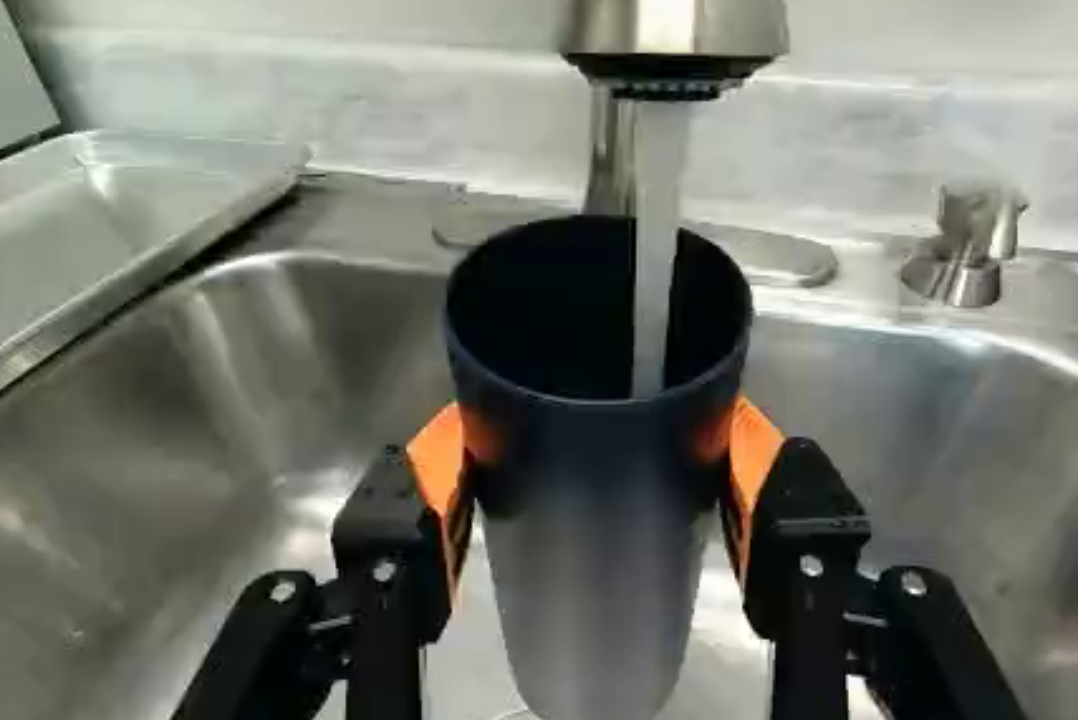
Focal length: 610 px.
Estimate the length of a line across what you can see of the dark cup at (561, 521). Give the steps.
Physical size ≈ 14.4 cm
Endpoints: (529, 703), (615, 218)
Size in the image = √((615 - 529)² + (703 - 218)²) = 493 px
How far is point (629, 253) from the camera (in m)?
0.161
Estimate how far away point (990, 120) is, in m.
0.377
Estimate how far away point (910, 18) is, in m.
0.379
